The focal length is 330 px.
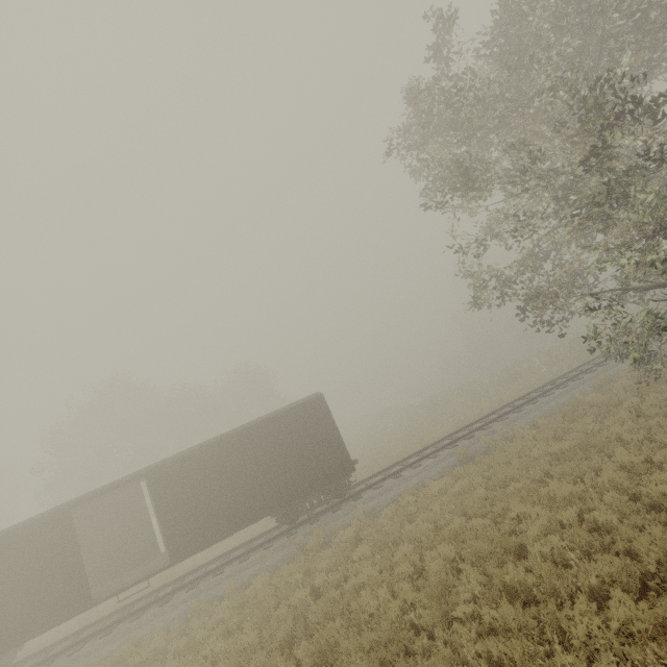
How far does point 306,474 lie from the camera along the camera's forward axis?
1433 cm

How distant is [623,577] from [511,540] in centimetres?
217

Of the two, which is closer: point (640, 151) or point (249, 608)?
point (640, 151)

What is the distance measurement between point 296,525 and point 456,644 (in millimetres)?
10012

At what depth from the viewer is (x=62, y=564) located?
12227mm

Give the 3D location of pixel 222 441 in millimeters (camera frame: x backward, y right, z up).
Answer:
(-14180, -4719, -4586)

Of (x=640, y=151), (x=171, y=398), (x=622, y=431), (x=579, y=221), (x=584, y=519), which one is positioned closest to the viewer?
(x=640, y=151)

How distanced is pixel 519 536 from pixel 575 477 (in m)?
2.83

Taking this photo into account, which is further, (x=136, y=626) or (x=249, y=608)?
(x=136, y=626)

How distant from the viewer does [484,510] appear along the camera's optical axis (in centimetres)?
920

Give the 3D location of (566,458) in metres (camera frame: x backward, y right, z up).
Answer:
(-10.34, 7.22, -3.86)

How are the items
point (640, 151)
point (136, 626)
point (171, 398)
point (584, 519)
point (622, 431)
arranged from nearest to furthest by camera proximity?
point (640, 151) → point (584, 519) → point (622, 431) → point (136, 626) → point (171, 398)

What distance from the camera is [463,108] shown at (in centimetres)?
906

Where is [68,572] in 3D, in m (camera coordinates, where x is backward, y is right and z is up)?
(-12.18, -9.69, -8.74)

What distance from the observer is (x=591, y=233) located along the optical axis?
12914mm

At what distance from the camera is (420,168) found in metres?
11.4

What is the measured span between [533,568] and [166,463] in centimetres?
1280

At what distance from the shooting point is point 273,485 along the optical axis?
46.0ft

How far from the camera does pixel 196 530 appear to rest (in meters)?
13.0

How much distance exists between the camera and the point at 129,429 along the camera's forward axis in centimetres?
3152

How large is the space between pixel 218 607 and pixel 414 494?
7.68 metres

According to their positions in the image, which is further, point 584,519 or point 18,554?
point 18,554
